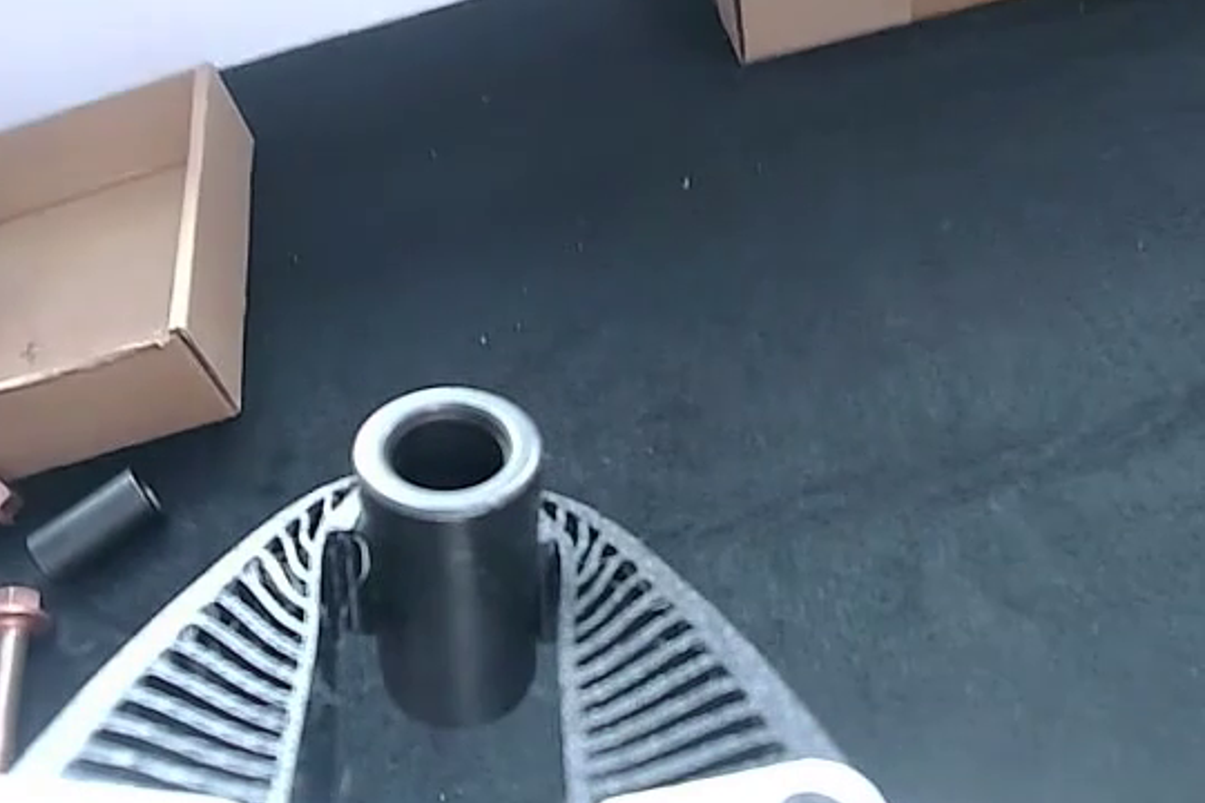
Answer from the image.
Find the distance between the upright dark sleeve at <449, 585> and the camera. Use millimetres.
107 mm

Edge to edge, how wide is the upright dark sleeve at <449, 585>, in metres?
0.02 m

